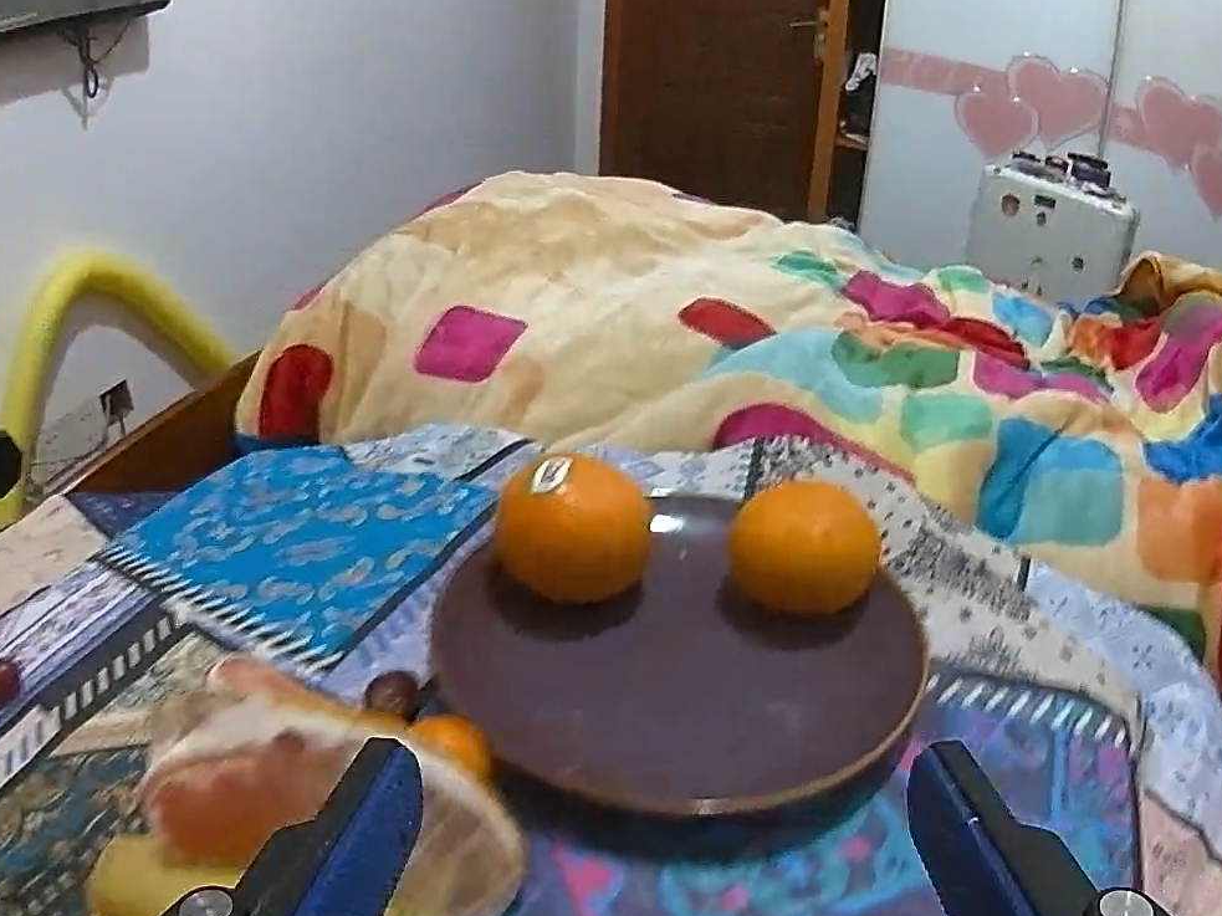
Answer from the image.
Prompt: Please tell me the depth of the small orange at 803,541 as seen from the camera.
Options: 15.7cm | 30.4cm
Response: 30.4cm

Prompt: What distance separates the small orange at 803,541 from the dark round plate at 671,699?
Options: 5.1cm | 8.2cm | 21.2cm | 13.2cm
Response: 8.2cm

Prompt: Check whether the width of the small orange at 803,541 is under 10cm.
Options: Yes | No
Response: Yes

